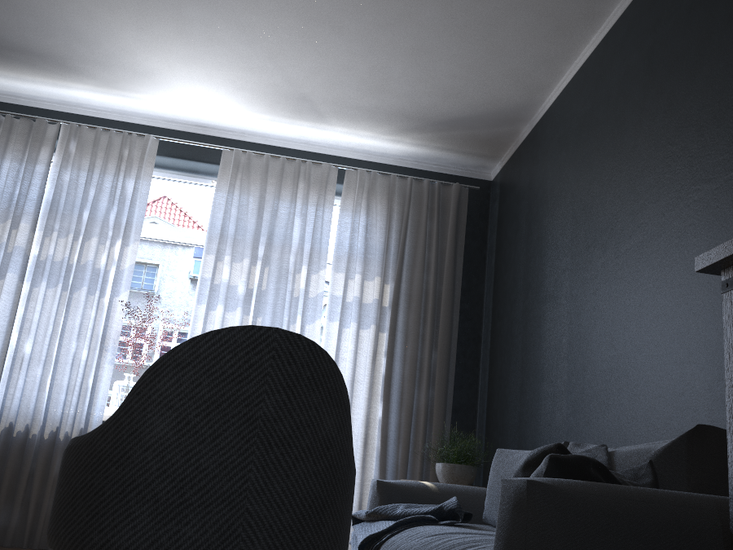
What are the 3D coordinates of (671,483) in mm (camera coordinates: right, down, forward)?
(862, 589, 2016)

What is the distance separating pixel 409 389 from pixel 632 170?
7.36ft

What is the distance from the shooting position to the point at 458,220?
17.4 ft

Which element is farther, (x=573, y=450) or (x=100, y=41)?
(x=100, y=41)

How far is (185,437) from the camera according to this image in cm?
135

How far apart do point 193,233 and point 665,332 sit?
142 inches

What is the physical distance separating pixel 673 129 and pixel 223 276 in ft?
10.1

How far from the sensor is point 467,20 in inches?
153

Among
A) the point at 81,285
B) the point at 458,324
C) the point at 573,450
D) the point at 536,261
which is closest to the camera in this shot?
the point at 573,450

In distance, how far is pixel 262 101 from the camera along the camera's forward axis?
4.96 metres

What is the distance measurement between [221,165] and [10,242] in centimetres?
147

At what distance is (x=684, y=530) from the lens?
5.35 feet

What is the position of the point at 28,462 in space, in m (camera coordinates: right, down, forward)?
(-2.06, 1.14, 4.43)

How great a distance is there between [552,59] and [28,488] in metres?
4.04

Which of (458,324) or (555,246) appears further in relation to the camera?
(458,324)

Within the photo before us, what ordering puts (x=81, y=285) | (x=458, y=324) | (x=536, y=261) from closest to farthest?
(x=536, y=261)
(x=81, y=285)
(x=458, y=324)

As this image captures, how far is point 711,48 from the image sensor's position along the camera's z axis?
9.02 ft

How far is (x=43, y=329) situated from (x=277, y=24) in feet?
7.96

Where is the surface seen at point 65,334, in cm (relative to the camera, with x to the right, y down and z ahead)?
(-193, 38, 467)

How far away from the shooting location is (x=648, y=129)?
10.4 feet

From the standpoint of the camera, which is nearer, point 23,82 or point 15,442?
point 15,442

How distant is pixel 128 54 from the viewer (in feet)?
15.0

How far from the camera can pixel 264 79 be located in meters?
4.69
